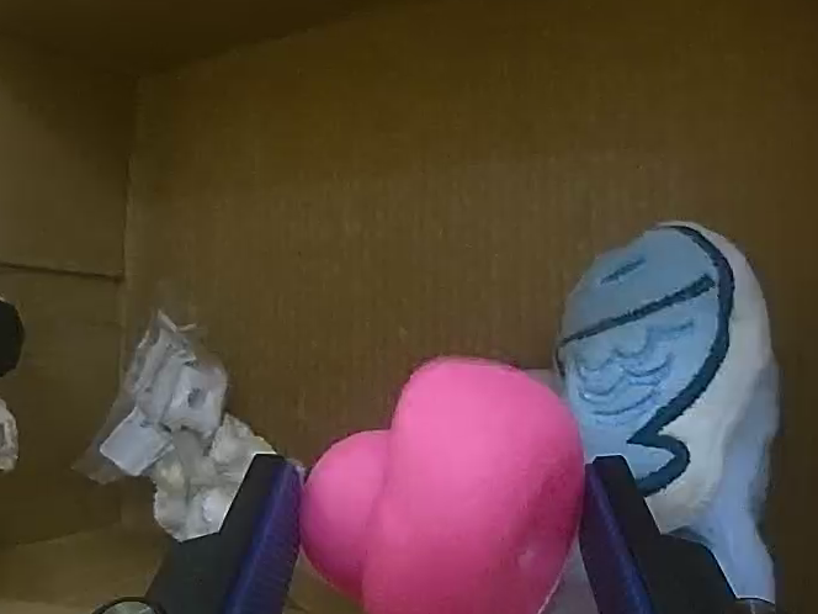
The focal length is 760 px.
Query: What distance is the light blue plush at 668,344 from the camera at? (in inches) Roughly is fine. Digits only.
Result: 5
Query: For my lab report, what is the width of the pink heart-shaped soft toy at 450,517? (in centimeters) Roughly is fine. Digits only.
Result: 4
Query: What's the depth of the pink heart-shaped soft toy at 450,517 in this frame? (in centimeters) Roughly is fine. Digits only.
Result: 9
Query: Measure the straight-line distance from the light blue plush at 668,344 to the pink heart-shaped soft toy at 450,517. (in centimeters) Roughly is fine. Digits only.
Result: 6
